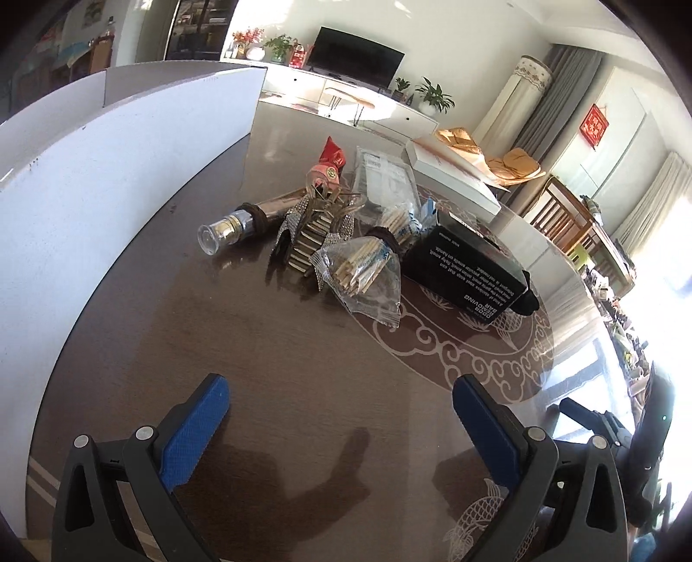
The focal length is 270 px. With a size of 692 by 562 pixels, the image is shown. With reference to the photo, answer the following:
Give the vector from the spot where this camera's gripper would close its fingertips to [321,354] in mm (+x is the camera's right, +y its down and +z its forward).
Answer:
(-11, -1, 31)

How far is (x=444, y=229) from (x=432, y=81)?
289.2 centimetres

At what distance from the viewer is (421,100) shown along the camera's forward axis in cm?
210.9

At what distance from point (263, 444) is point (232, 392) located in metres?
0.032

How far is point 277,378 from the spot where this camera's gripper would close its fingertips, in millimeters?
37

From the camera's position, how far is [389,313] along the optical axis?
20.0 centimetres

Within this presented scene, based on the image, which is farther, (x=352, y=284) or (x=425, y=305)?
(x=425, y=305)

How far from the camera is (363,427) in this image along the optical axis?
142 mm

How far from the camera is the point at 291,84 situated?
77.95 inches

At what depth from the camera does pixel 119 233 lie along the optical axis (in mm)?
119

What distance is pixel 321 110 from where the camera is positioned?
2.178m

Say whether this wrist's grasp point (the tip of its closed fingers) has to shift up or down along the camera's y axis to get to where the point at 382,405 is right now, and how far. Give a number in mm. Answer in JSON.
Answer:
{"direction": "down", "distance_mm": 31}

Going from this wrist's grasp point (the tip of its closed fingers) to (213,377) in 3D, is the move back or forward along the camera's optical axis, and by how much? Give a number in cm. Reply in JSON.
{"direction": "back", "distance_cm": 2.8}

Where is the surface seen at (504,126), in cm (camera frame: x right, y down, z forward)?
(165.3, -173.9, 184.6)

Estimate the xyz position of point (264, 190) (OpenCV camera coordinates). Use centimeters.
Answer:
(-7.3, -10.8, 24.0)

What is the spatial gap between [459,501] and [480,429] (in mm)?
103

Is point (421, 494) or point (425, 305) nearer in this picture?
point (421, 494)

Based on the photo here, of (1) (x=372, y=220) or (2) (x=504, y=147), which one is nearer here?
(1) (x=372, y=220)

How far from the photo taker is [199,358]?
0.433ft

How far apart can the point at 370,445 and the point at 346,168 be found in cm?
33.0

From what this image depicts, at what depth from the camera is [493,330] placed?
23.9 cm

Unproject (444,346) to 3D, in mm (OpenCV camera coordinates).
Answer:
(85, 37, 202)

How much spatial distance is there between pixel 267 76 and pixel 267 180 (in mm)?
2780

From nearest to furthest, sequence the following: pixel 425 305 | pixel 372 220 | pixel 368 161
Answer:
1. pixel 425 305
2. pixel 372 220
3. pixel 368 161

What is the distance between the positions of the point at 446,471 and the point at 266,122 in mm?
504

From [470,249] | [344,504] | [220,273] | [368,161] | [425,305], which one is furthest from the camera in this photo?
[368,161]

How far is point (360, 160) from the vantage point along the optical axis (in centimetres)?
37.0
